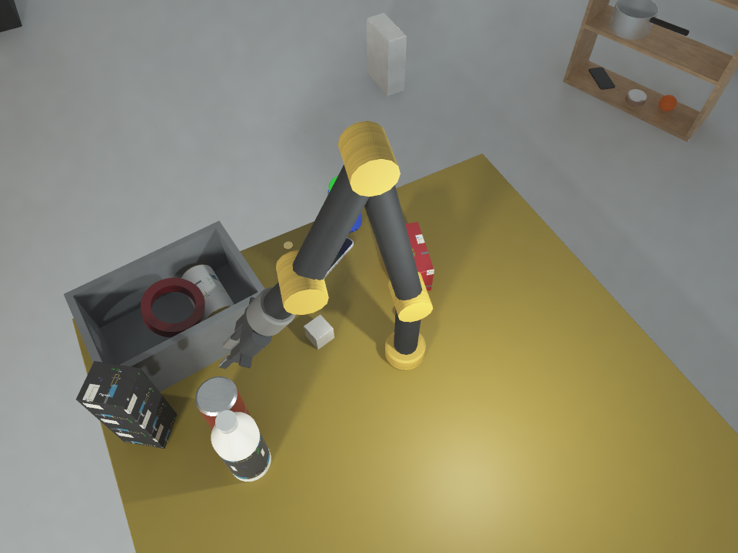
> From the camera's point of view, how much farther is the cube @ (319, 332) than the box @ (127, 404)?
0.227m.
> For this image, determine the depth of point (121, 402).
0.818m.
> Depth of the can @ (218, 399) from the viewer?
0.894m.
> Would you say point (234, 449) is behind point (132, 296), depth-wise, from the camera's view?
No.
